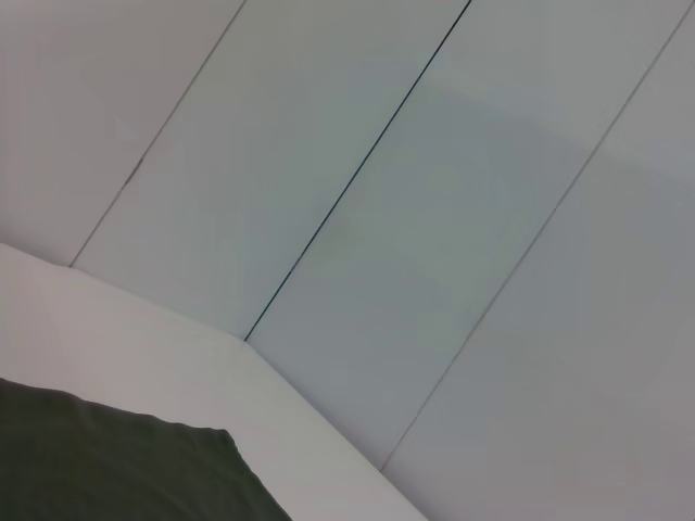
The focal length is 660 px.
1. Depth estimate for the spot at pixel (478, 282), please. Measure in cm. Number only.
109.0
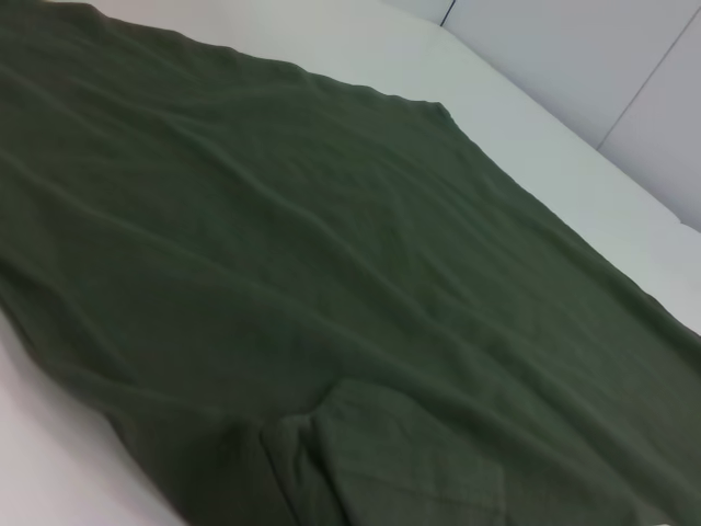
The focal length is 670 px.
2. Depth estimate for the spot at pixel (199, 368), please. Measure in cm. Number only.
25.7
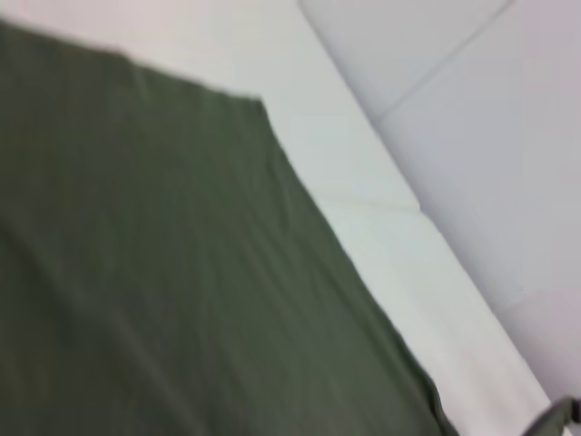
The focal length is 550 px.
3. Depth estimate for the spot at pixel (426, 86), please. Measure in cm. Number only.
96.2
